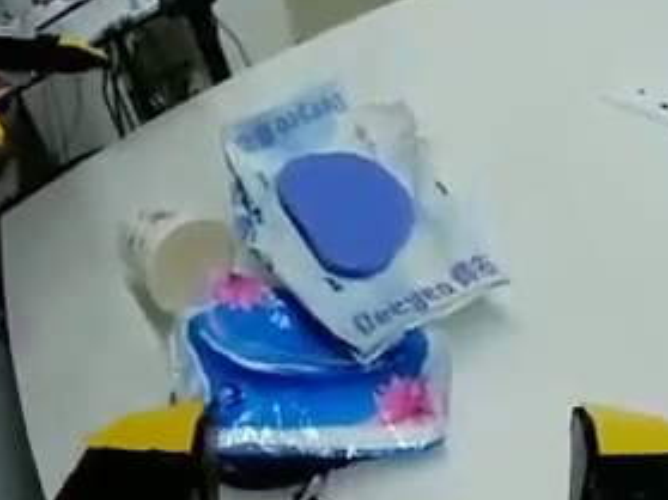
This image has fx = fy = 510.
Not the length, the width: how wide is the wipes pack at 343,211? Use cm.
~12.8 cm
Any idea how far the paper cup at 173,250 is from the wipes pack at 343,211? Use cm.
~11.8 cm
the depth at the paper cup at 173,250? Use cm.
~31.5 cm
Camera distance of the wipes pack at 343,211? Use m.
~0.319 m
